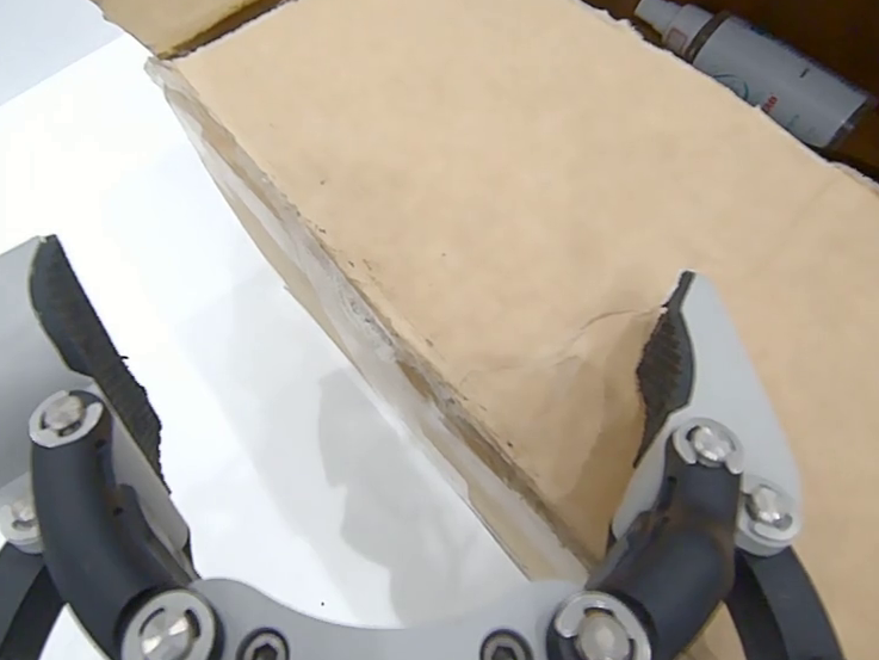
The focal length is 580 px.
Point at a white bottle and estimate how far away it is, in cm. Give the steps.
Position in the image: (750, 73)
Opposite edges: (642, 0), (853, 129)
Size in the image = √((853 - 642)² + (129 - 0)²) = 247 px
Actual size ≈ 12.8 cm
Distance = focal length × actual size / size in the image = 580 × 12.8 / 247 = 30.1 cm
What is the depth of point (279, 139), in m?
0.164
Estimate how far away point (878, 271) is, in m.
0.128
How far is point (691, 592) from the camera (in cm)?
6.5
